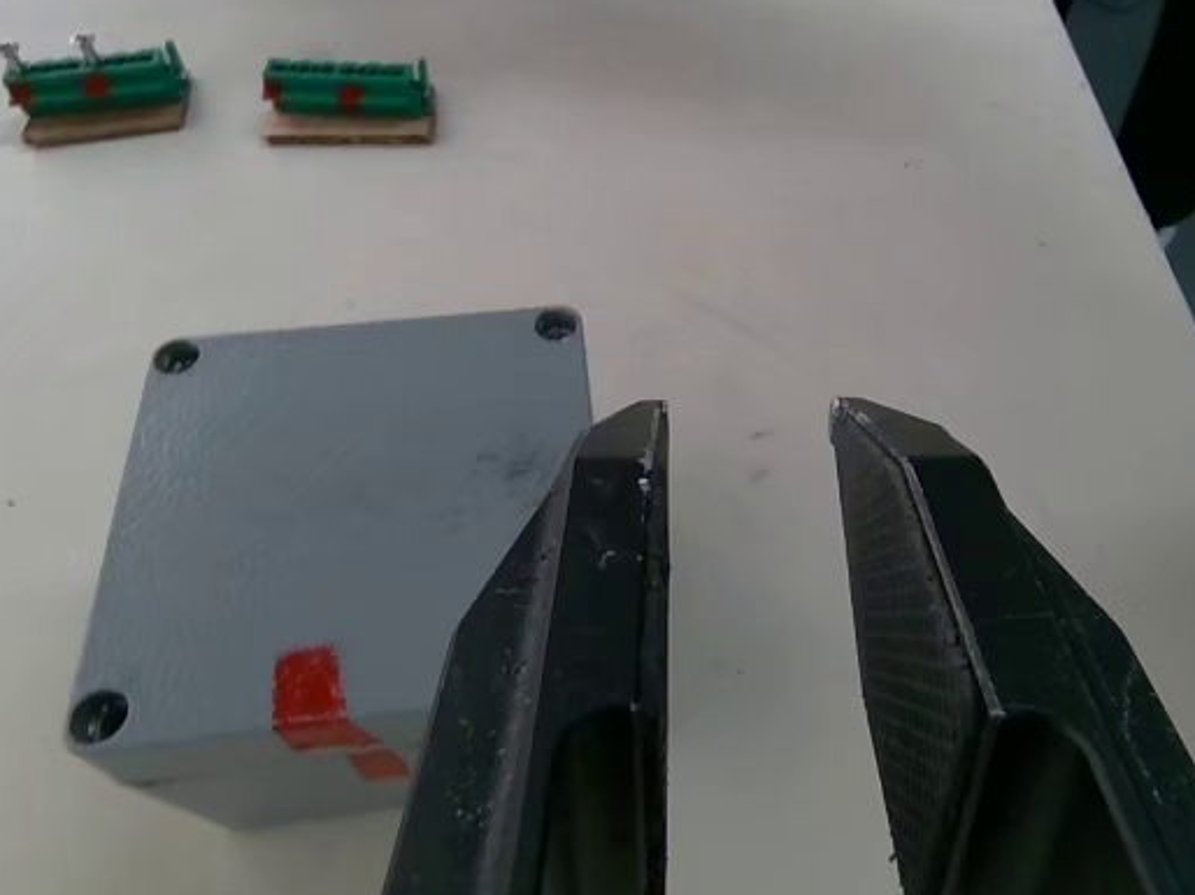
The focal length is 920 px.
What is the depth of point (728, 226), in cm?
26.0
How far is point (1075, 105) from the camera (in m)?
0.306
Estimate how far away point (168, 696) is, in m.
0.125
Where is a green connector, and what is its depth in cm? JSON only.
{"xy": [298, 84], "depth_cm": 26.7}
